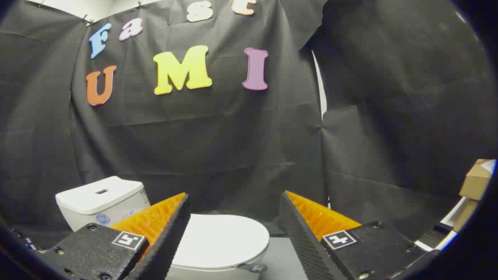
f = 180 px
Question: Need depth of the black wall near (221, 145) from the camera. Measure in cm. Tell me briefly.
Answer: About 111.8 centimeters from the camera.

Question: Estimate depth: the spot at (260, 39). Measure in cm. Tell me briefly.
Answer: It's roughly 100.8 centimeters from the lens.

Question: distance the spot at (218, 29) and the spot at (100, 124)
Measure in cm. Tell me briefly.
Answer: 118.3 centimeters or so.

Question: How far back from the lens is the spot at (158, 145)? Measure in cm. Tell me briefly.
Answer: Estimated at 107.6 centimeters.

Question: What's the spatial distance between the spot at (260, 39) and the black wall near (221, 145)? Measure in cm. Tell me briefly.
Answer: Best guess: 84.7 centimeters.

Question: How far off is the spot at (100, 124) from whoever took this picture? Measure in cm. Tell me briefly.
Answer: That's 99.4 centimeters.

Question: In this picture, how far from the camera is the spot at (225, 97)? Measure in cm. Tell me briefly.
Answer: Roughly 107.0 centimeters.

